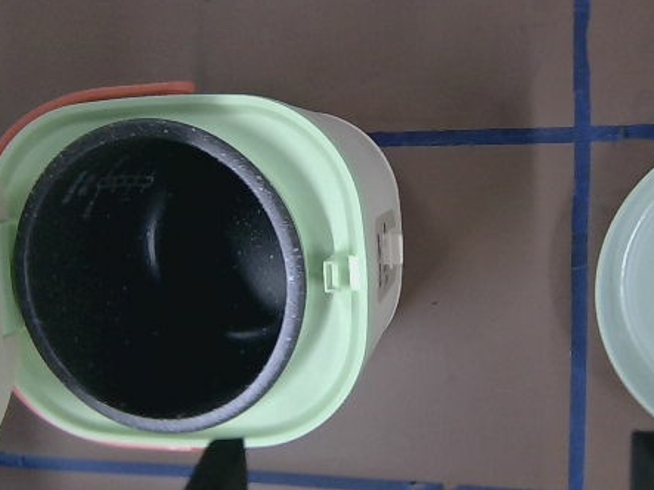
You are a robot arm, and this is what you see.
- From where this photo was taken, how far away is the spot at pixel (x=524, y=139)? In millimeters, please. Answer in JSON.
- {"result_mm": 423}
- Depth to the spot at pixel (x=396, y=56), please. In millimeters, please. Answer in JSON.
- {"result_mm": 438}
- Can you estimate how far the spot at pixel (x=205, y=126) is from the spot at pixel (x=396, y=56)? In millimeters, please. Answer in JSON.
- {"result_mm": 181}
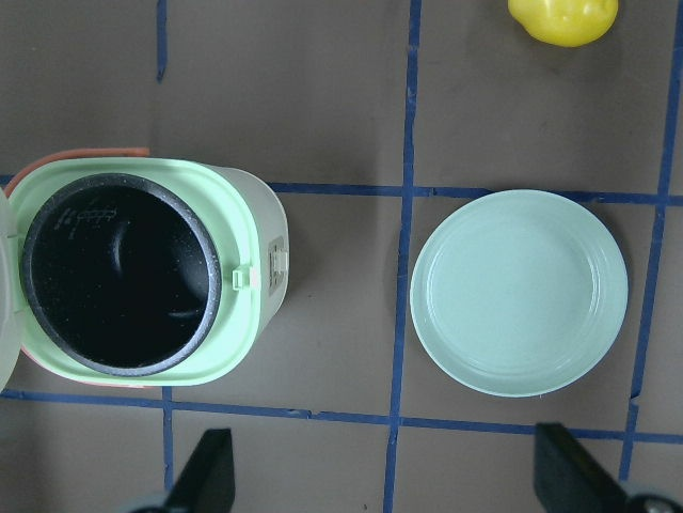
- From where this photo was taken, how far away is the spot at pixel (x=492, y=401)? In millimeters, please. Answer in JSON.
- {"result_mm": 507}
- Depth to the spot at pixel (x=346, y=96), please. In millimeters, please. Answer in JSON.
- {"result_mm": 474}
- Can you estimate how far the spot at pixel (x=492, y=401) is from the spot at pixel (x=527, y=460)? In millimeters, please. Answer in JSON.
- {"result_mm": 75}
